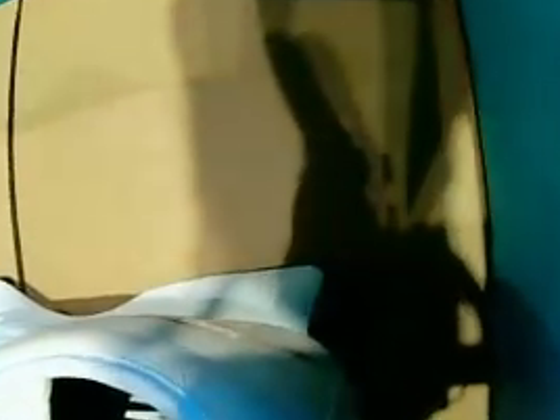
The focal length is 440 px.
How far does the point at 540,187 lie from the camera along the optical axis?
10.9cm

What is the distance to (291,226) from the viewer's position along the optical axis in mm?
167

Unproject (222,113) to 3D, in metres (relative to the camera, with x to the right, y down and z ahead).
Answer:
(-0.023, -0.038, 0.173)

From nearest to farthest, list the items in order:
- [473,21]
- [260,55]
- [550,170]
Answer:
[550,170] → [473,21] → [260,55]

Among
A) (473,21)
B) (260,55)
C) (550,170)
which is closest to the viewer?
(550,170)

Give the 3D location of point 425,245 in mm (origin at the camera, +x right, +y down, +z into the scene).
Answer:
(54, 13, 159)

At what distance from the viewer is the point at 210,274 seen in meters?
0.17

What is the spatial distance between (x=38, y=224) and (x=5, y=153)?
44mm

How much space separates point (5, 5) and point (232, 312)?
0.21 m

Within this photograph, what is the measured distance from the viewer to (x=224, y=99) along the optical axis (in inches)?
6.82

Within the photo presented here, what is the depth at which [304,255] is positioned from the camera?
0.545 ft

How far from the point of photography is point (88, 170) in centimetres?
18.3

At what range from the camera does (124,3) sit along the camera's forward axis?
183 millimetres

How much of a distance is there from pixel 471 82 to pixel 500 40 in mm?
35

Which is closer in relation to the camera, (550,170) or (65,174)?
(550,170)

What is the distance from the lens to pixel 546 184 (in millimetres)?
105

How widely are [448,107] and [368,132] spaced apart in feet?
0.11

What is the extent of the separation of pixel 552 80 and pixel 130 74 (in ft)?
0.53

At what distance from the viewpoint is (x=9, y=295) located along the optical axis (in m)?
0.17

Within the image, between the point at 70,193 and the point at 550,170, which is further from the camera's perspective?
the point at 70,193

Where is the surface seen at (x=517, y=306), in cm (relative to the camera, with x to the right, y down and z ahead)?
(7.9, 3.1, 13.0)
